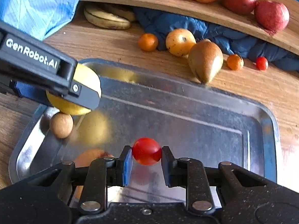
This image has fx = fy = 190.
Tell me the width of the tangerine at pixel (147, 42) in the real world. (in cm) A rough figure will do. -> 3 cm.
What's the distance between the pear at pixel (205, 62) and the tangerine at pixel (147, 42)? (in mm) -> 102 mm.
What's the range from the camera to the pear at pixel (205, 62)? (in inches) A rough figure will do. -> 10 in.
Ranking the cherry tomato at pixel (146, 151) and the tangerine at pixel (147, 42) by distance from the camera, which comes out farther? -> The tangerine.
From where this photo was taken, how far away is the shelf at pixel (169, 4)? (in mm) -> 293 mm.
